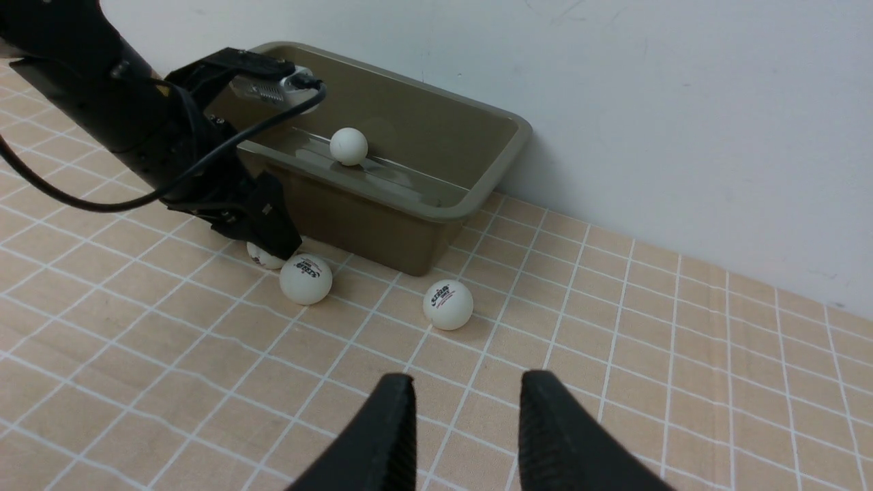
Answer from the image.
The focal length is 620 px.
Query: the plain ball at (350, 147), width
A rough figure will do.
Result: 4 centimetres
